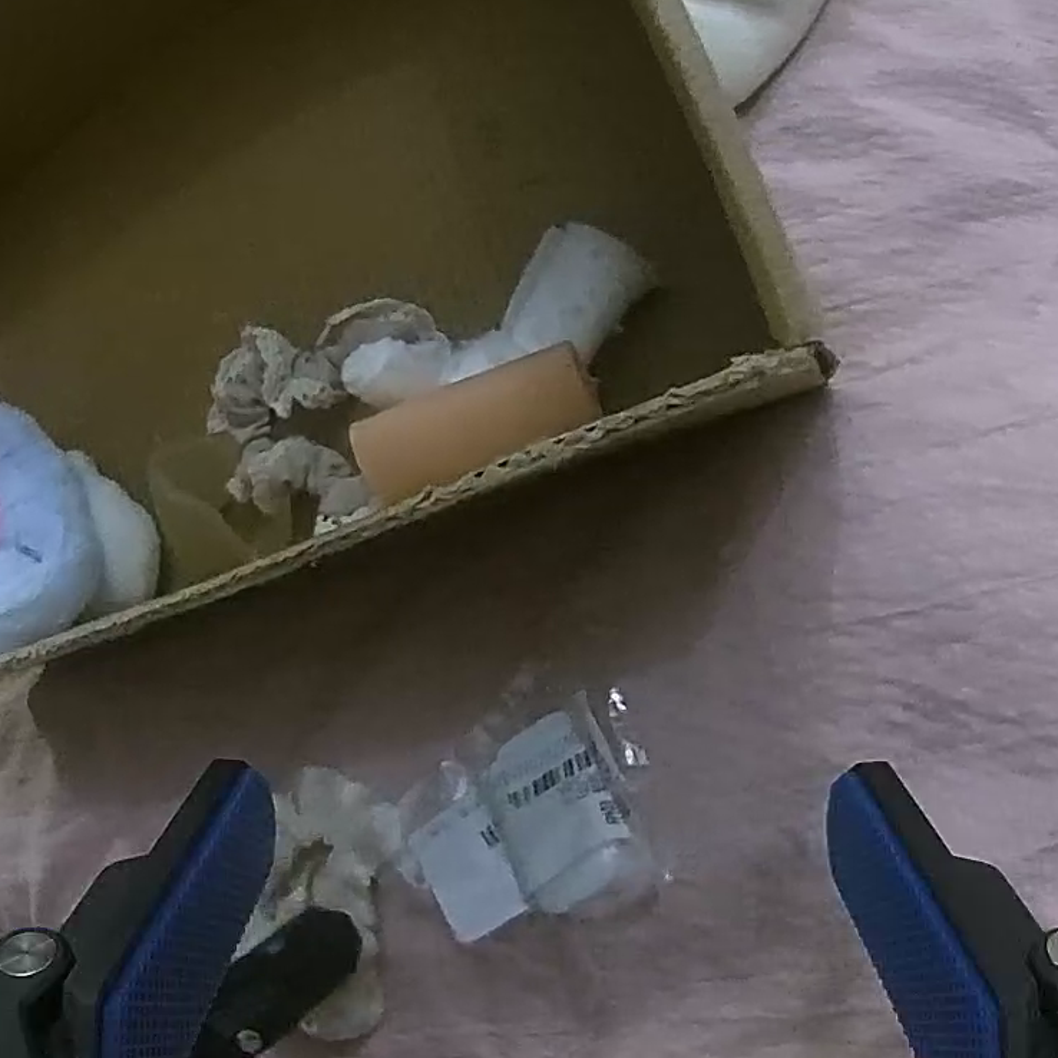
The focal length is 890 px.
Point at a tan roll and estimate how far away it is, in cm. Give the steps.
Pixel: (456, 427)
Endpoints: (359, 469), (585, 375)
Size in the image = √((585 - 359)² + (469 - 375)²) = 245 px
True size ≈ 5.1 cm
Depth = focal length × true size / size in the image = 890 × 5.1 / 245 = 18.5 cm
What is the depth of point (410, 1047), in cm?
17.7
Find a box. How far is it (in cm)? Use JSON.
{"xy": [320, 13], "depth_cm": 22.0}
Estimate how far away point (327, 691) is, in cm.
21.4
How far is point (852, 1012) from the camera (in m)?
0.13
